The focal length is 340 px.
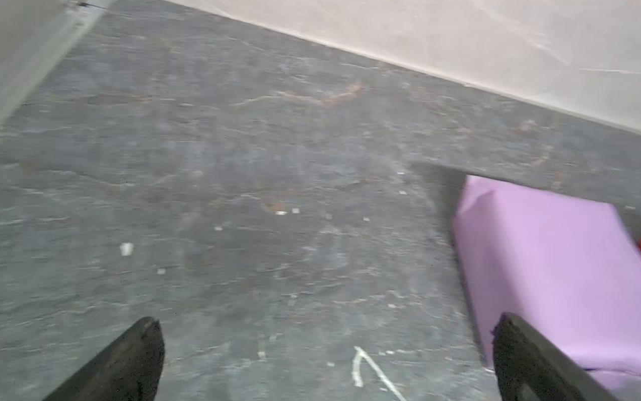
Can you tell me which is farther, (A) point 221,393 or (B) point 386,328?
(B) point 386,328

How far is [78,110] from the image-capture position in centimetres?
33.1

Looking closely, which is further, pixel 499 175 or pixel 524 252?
pixel 499 175

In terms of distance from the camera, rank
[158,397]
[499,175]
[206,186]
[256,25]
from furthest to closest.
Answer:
[256,25]
[499,175]
[206,186]
[158,397]

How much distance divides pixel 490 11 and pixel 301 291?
436mm

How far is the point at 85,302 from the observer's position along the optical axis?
0.261 m

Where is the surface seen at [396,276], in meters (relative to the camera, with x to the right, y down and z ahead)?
(0.071, 0.063, 0.328)

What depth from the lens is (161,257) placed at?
0.287m

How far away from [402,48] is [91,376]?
1.727ft

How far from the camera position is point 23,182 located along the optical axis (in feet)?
0.946

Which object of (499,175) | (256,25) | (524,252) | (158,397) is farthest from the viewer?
(256,25)

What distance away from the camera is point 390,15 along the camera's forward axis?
46.1cm

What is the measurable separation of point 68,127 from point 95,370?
0.324m

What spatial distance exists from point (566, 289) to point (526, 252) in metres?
0.035

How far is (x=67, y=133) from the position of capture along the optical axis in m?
0.317

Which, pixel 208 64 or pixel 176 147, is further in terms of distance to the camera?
pixel 208 64

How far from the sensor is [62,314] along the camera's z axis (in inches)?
10.04

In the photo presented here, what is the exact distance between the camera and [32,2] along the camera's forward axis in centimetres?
39.7

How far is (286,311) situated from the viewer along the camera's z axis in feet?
0.953

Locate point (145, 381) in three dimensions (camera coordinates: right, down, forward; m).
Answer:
(-0.045, 0.042, 0.096)

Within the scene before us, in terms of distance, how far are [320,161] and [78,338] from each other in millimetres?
241

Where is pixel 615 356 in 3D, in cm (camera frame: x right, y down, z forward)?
(20.9, 10.1, 25.2)

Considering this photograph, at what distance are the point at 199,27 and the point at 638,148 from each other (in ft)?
2.313
